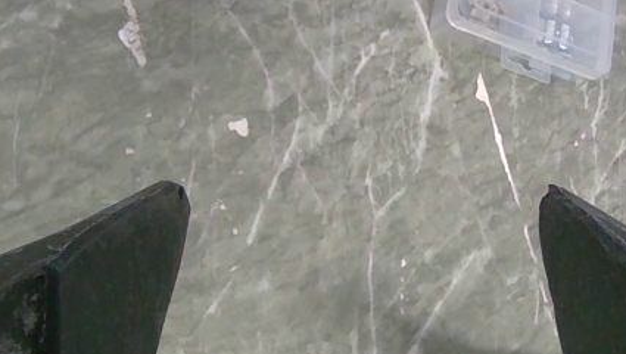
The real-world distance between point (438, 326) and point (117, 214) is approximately 33 cm.
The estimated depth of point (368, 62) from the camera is 42 cm.
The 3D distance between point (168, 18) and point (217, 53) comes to 3 cm.
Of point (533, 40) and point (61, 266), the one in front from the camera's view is point (61, 266).
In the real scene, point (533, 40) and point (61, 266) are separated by 38 cm, point to point.
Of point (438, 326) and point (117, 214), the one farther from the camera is point (438, 326).
